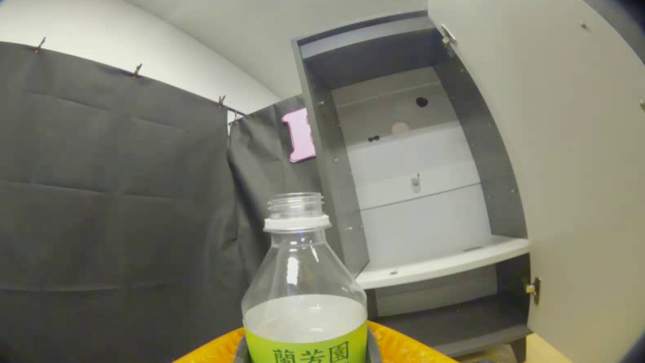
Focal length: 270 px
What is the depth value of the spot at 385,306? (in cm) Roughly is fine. 67 cm.
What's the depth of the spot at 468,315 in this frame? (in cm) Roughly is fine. 53 cm.
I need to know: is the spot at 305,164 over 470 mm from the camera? Yes.
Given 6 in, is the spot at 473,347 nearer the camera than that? No.
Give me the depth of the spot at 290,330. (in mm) 91 mm.
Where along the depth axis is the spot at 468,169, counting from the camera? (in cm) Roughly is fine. 57 cm.
